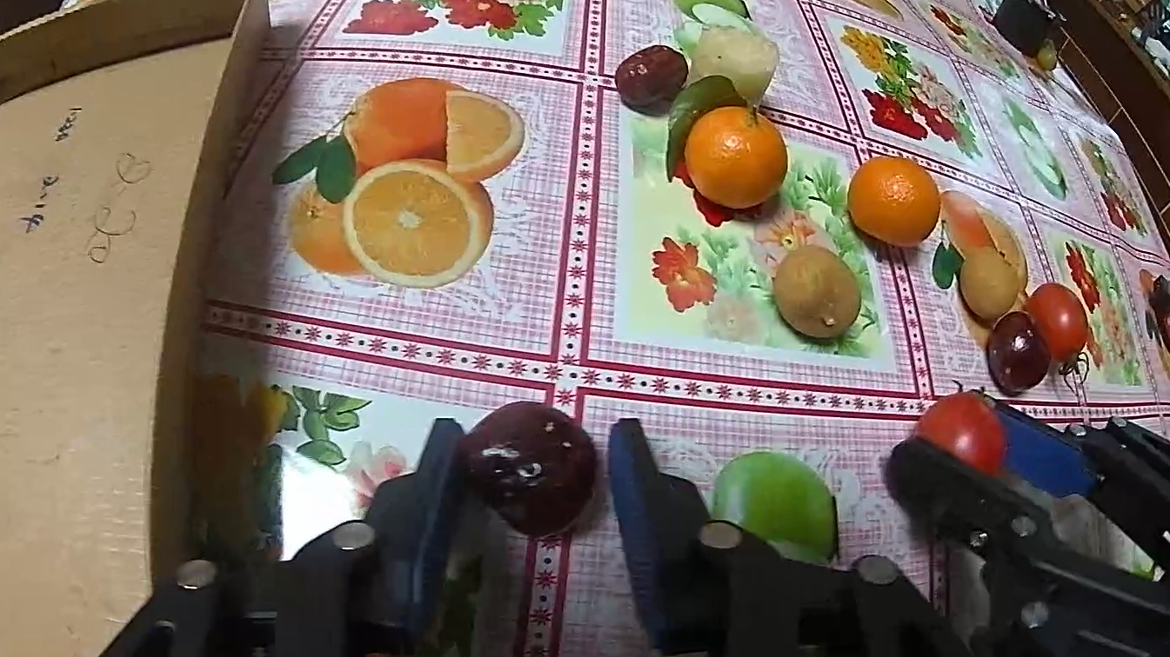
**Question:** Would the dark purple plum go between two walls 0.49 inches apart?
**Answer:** No.

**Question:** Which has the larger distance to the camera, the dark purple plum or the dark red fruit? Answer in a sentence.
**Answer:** The dark red fruit, it's more distant.

